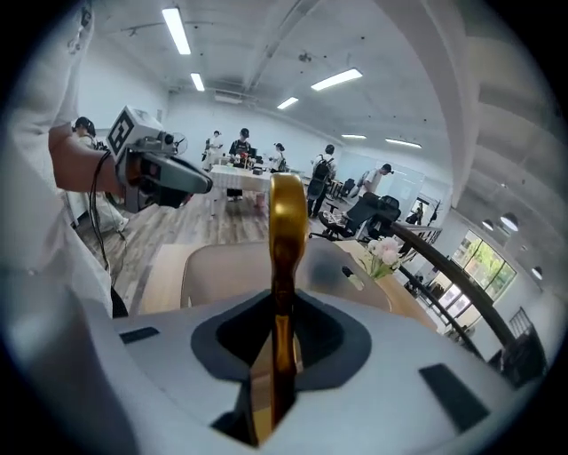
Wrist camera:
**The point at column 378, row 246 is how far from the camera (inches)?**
About 16 in.

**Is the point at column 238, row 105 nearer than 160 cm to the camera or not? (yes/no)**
No.

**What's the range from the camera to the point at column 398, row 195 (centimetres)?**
387 cm from the camera.

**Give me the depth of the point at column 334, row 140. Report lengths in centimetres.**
Its depth is about 509 cm.

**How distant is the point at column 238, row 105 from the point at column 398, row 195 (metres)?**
roughly 6.58 m

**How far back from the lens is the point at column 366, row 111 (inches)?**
125 in or so.

